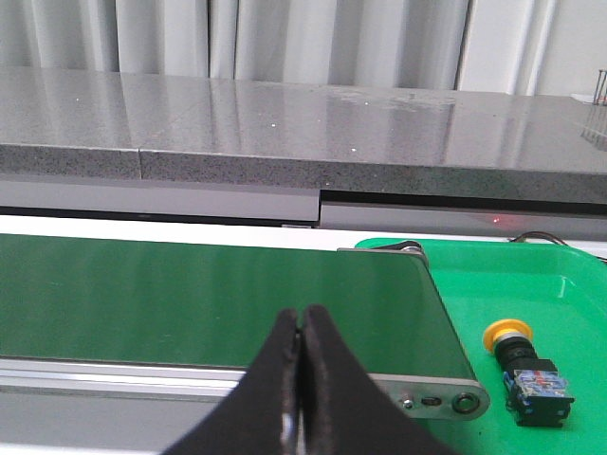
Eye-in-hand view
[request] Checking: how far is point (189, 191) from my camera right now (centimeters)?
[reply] approximately 58.8cm
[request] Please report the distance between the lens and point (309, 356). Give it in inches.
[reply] approximately 3.5in
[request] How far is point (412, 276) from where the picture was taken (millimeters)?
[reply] approximately 375mm
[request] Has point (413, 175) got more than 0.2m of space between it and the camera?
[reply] yes
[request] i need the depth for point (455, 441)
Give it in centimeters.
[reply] approximately 31.7cm
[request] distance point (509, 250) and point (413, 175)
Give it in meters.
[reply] approximately 0.137m
